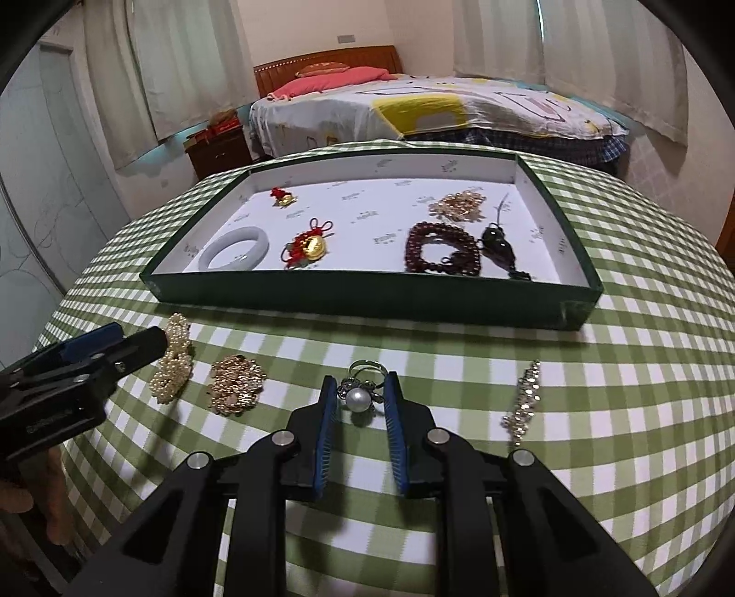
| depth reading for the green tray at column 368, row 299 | 147 mm |
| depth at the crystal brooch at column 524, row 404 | 105 mm |
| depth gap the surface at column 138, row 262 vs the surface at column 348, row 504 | 189 mm |
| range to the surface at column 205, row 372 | 153 mm |
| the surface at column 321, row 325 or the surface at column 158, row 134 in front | the surface at column 321, row 325 |
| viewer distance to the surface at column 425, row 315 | 149 mm |
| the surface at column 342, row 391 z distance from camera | 123 mm |
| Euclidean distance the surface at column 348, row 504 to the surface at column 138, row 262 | 373 mm |
